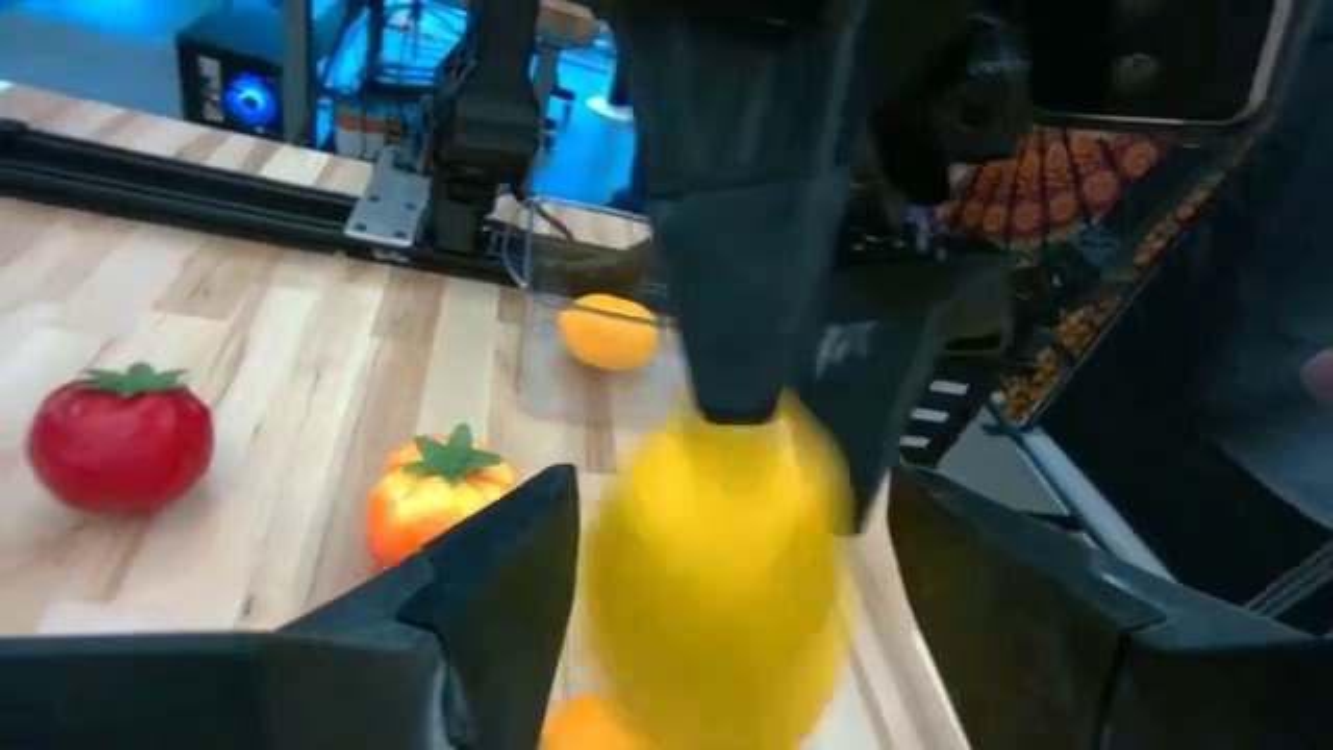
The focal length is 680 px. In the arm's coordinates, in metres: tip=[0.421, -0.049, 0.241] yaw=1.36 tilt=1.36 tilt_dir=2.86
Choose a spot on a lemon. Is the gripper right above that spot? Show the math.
Lemon: pixel (717, 563)
Spot straight below the gripper: (735, 500)
Gap right in the image ≈ -0.001 m
Gap up in the image ≈ -0.006 m
Image right, in the arm's axes = (cos(yaw), sin(yaw)) = (cos(1.36), sin(1.36)) = (0.209, 0.978)
Image up, in the arm's axes = (-sin(yaw), cos(yaw)) = (-0.978, 0.209)
Move = gap right × image right + gap up × image up = -0.001 × (0.209, 0.978) + (-0.006) × (-0.978, 0.209) = (0.006, -0.002) m
Goal = tip + move = (0.421, -0.049) + (0.006, -0.002) = (0.427, -0.051) m
Length of the move = √(0.006² + (-0.002)²) = 0.006 m
Lined up (within 0.02 m)? 0.006 < 0.02, so yes
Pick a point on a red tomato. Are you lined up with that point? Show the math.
Red tomato: pixel (121, 438)
Spot straight below the gripper: (735, 500)
Gap right in the image ≈ -0.212 m
Gap up in the image ≈ 0.156 m
Image right, in the arm's axes = (cos(yaw), sin(yaw)) = (cos(1.36), sin(1.36)) = (0.209, 0.978)
Image up, in the arm's axes = (-sin(yaw), cos(yaw)) = (-0.978, 0.209)
Move = gap right × image right + gap up × image up = -0.212 × (0.209, 0.978) + 0.156 × (-0.978, 0.209) = (-0.197, -0.175) m
Goal = tip + move = (0.421, -0.049) + (-0.197, -0.175) = (0.224, -0.224) m
Length of the move = √((-0.197)² + (-0.175)²) = 0.264 m
Lined up (within 0.02 m)? 0.264 ≥ 0.02, so no
